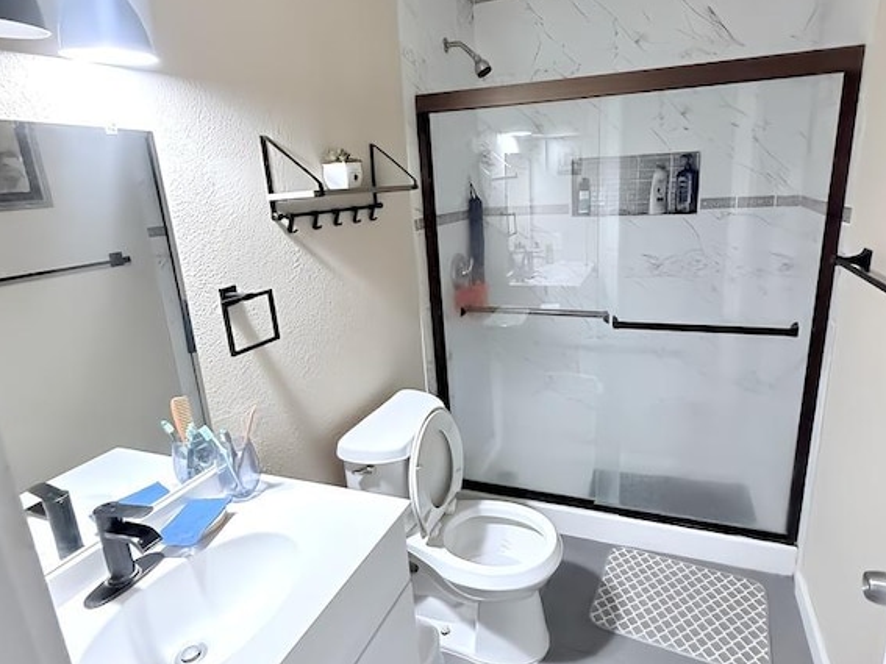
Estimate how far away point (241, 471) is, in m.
1.276
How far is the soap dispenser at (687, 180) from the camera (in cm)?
222.3
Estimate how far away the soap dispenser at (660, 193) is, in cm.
225.0
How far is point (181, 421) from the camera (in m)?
1.243
